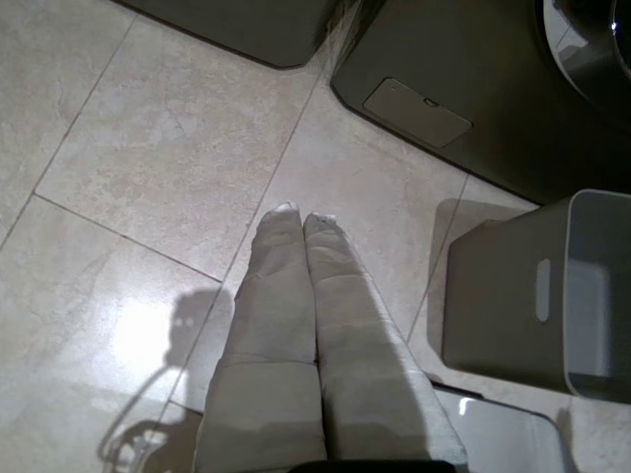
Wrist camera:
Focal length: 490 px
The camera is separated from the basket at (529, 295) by 69 cm.
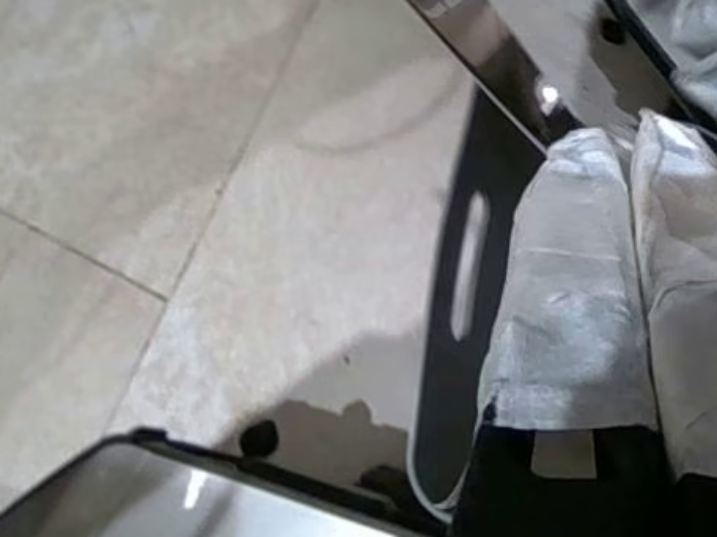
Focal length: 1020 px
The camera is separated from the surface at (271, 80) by 96 cm.
